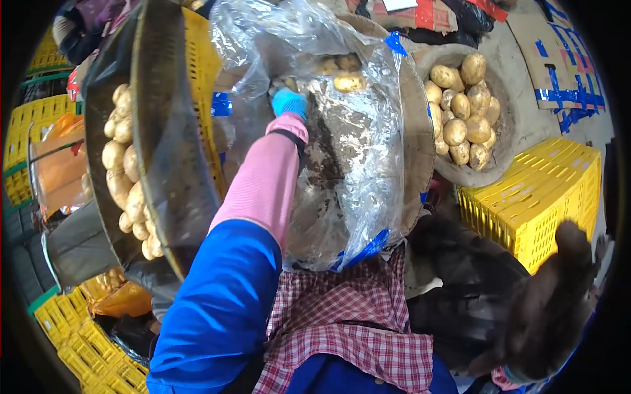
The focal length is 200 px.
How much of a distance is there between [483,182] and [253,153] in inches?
21.54

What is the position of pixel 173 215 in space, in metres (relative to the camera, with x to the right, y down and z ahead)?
(-0.198, 0.037, 0.242)

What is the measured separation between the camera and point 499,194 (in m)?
0.328

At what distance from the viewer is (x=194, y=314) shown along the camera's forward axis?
126 mm

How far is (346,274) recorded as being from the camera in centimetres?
47.9

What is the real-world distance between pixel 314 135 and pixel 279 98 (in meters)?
0.150

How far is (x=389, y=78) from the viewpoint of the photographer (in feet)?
0.973

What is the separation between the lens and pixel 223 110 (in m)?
0.344

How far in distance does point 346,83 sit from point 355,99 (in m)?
0.052

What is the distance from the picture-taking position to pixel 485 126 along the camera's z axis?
33.9cm

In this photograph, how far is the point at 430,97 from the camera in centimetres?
39.8

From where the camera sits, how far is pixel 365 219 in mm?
366

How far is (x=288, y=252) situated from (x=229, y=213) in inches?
7.55

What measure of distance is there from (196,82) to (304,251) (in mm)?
414

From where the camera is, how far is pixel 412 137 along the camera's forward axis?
0.352 metres

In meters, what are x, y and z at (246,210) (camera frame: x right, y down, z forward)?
(-0.075, 0.024, 0.226)

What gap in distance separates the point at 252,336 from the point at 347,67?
54.2 cm

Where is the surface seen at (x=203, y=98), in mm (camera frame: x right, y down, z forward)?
(-221, -187, 345)
